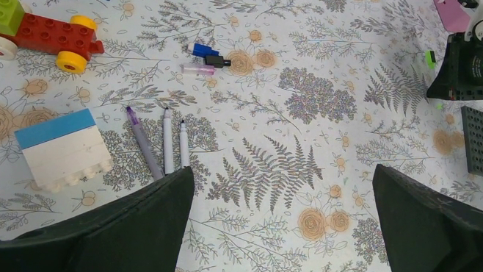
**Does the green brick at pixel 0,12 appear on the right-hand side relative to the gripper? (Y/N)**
N

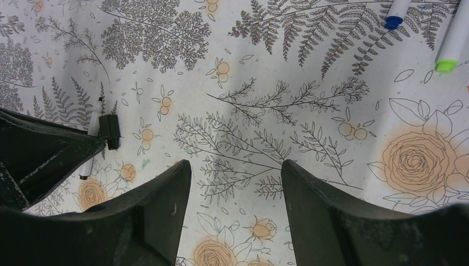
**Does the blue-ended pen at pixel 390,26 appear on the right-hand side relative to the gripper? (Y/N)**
Y

